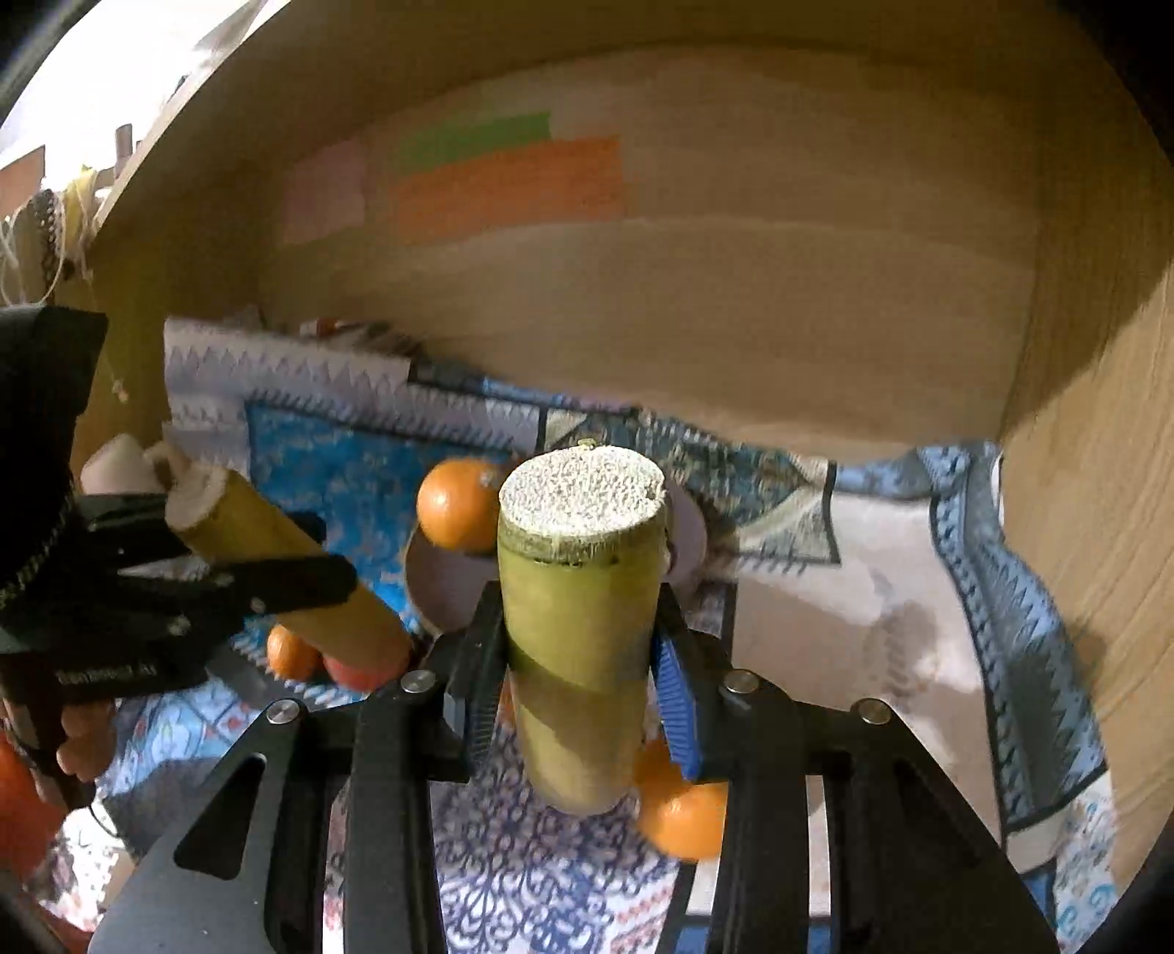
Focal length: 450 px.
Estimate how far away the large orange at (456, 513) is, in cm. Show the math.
True span: about 6.0 cm
Endpoints: (452, 549), (464, 457)
Span in pixels = sqrt((464 - 452)^2 + (549 - 457)^2) = 93 px
Depth = focal length * true span / span in pixels = 450 * 6.0 / 93 = 29.0 cm
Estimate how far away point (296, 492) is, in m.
0.366
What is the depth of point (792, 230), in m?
0.240
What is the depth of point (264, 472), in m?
0.354
